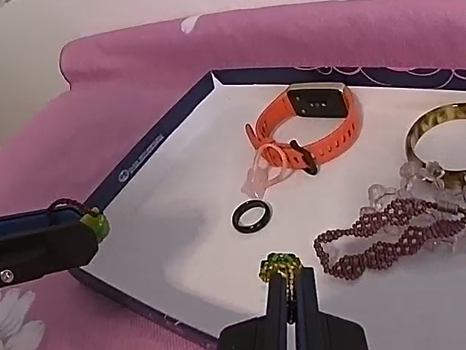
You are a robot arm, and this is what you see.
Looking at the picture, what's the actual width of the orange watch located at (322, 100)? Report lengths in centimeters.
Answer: ~6.7cm
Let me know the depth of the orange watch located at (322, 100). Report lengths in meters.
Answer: ~0.290m
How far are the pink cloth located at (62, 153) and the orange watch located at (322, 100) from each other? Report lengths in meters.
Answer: ~0.274m
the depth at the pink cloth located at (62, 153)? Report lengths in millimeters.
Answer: ~411mm
